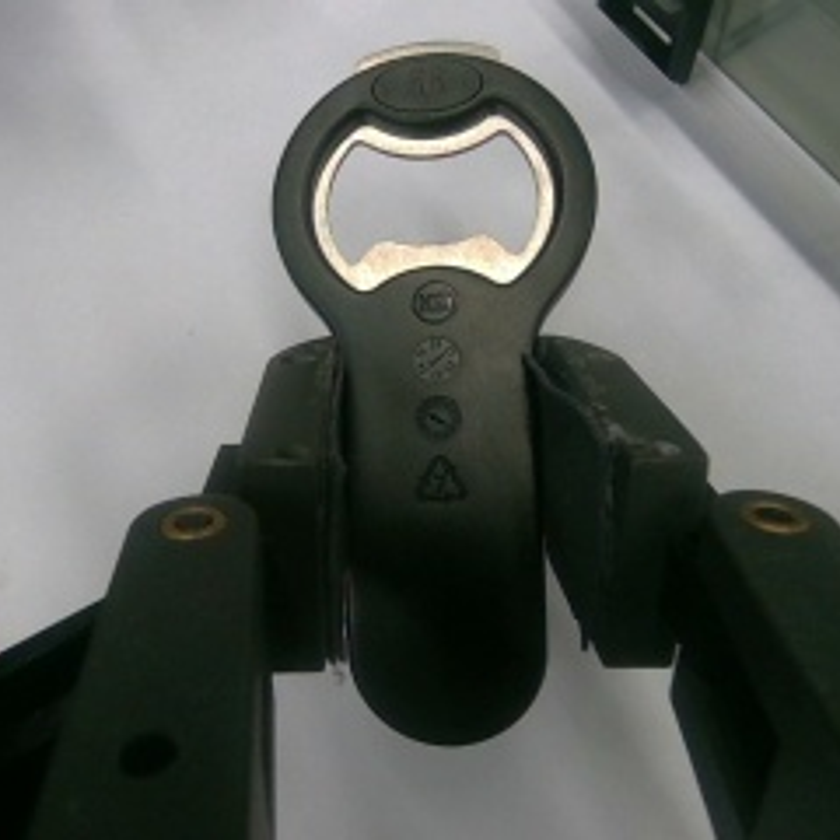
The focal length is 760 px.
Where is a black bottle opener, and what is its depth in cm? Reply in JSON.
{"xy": [432, 309], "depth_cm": 9.4}
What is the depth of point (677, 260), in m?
0.146
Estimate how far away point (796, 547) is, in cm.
6.9
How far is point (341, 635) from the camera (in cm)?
8.6
